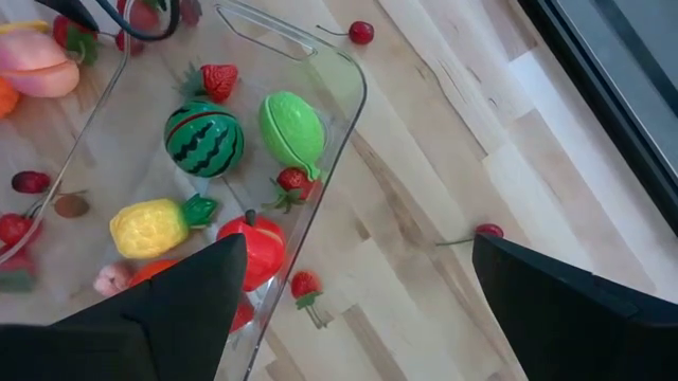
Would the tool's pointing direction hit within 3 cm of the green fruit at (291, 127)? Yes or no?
no
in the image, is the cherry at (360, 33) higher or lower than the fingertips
The cherry at (360, 33) is higher in the image.
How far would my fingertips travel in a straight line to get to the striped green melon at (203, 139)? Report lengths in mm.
It's 202 mm.
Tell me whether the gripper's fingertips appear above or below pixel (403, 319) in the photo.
The gripper's fingertips appear above pixel (403, 319) in the photo.
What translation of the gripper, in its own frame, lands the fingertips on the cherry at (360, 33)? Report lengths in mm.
Measured from the fingertips in the gripper's frame, the cherry at (360, 33) lies 11 mm right, 80 mm up and 269 mm forward.
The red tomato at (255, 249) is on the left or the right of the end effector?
left
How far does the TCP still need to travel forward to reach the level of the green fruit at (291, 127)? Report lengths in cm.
19.1 cm in the pointing direction.
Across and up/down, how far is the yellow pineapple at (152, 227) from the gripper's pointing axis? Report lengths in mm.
It's 154 mm left and 65 mm down in the gripper's frame.
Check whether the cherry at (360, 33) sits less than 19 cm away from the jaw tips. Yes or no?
no
